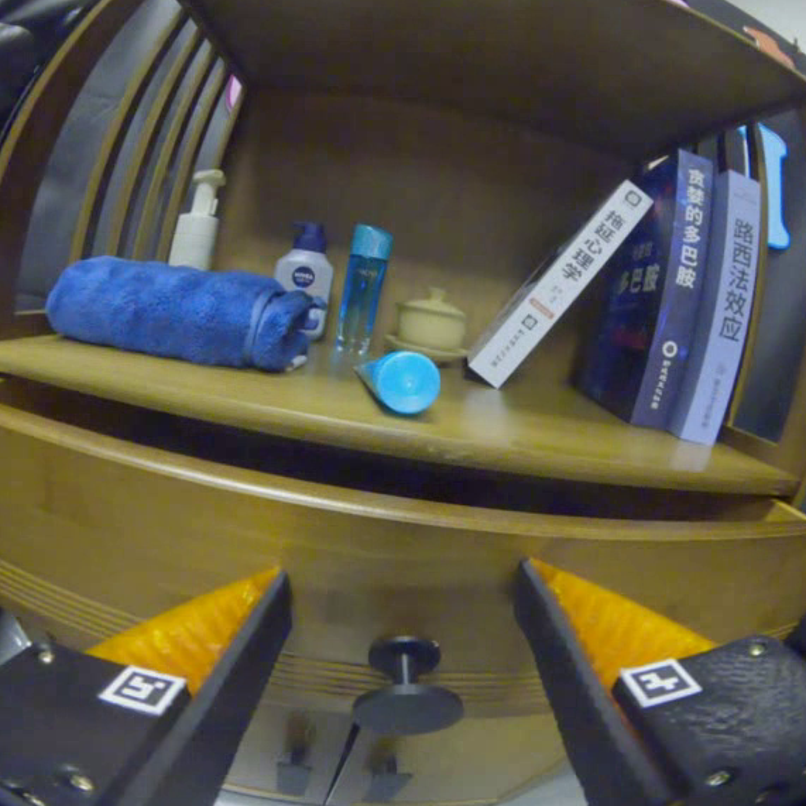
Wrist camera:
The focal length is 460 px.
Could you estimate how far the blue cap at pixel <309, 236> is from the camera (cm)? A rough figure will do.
about 43 cm
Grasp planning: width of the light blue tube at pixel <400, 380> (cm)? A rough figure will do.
about 3 cm
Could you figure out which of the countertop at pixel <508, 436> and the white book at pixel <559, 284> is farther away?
the white book
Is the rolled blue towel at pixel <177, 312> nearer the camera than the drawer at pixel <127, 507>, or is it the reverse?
the drawer
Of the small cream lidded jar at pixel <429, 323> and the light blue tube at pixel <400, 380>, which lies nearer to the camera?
the light blue tube
